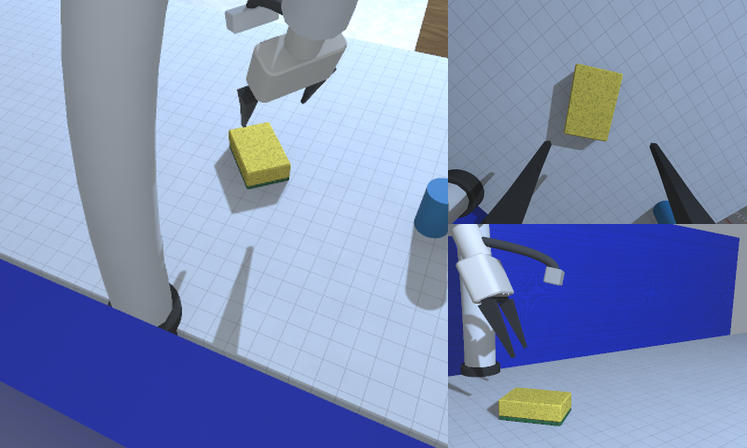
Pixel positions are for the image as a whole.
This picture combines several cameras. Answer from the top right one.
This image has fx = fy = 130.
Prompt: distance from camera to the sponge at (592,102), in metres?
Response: 0.181 m

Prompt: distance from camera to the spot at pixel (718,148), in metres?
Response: 0.237 m

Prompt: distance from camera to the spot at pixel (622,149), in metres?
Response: 0.233 m

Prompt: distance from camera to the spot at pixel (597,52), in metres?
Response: 0.199 m

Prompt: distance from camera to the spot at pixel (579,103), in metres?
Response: 0.181 m

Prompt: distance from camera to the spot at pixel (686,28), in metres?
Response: 0.196 m

